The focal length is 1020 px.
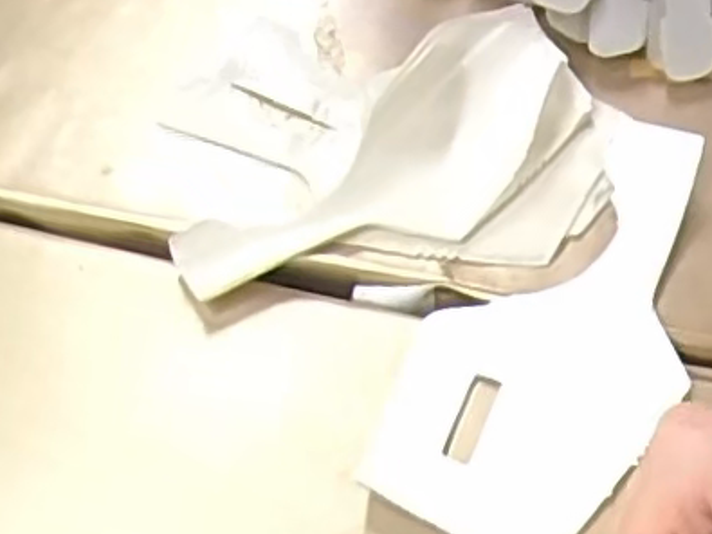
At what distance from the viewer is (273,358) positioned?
0.382 m

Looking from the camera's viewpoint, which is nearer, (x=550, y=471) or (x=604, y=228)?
(x=550, y=471)

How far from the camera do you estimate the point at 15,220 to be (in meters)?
0.423

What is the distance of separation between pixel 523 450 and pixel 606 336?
0.178ft

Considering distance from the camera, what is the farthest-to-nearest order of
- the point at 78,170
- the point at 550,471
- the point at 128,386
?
the point at 78,170 > the point at 128,386 > the point at 550,471

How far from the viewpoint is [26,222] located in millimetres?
423

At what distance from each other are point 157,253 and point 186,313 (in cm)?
3.3

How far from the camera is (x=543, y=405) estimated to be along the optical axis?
363 mm

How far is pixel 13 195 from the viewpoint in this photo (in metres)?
0.425

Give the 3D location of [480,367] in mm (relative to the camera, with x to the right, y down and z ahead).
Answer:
(45, 36, 372)

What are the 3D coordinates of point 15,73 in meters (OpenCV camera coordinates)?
(-0.152, -0.087, 0.455)

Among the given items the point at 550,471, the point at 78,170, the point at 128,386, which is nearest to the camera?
the point at 550,471

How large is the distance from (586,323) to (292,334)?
110mm

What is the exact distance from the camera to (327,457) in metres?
0.362

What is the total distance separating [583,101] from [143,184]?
0.184 meters

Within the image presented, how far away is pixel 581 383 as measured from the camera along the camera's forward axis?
1.201 ft

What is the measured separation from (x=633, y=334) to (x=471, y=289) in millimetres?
62

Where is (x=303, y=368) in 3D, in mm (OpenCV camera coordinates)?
(-19, 38, 380)

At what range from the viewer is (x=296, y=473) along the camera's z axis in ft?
1.181

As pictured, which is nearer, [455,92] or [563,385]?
[563,385]

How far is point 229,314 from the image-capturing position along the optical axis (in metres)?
0.390

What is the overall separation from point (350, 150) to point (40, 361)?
14.6 centimetres
